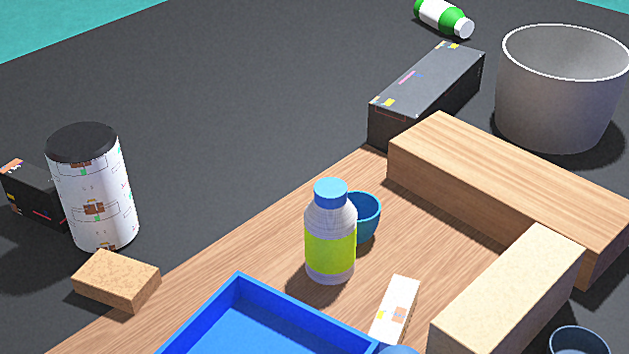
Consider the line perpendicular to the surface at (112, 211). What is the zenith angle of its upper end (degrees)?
90°

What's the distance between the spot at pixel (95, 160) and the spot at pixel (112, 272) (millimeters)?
106 mm

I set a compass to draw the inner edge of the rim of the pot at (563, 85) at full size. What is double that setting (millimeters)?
140 mm

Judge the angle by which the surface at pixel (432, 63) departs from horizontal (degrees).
0°

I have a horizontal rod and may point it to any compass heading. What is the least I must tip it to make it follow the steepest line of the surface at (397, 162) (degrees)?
90°

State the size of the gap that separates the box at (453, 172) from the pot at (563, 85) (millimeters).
68 mm

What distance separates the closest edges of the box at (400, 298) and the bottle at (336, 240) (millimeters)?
41 mm

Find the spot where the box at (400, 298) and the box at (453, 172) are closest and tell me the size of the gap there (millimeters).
116 mm

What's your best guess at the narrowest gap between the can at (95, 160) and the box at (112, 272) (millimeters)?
10 mm

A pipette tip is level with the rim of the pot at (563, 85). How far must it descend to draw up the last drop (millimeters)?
103 mm

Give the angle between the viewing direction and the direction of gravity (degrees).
52°

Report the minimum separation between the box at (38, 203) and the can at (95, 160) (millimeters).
6 mm

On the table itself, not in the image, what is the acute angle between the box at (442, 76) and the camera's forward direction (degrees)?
36°

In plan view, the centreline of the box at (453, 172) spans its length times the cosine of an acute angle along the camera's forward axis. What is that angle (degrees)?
43°

